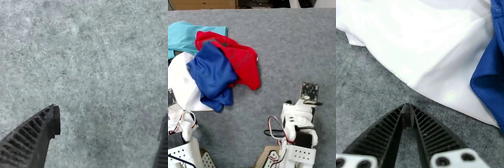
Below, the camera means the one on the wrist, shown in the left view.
How far away from the viewer does the spot at (160, 11) sit?
=> roughly 18.2 cm
Depth estimate for the spot at (34, 62), please.
=> roughly 16.9 cm
Tell me how far into the scene the spot at (137, 98) sits, measured from the camera.
=> roughly 16.4 cm
please estimate depth for the spot at (134, 144)
=> roughly 15.6 cm
Range to the spot at (95, 81)?
=> roughly 16.7 cm
what is distance of the spot at (159, 65) to the camera
=> roughly 17.1 cm
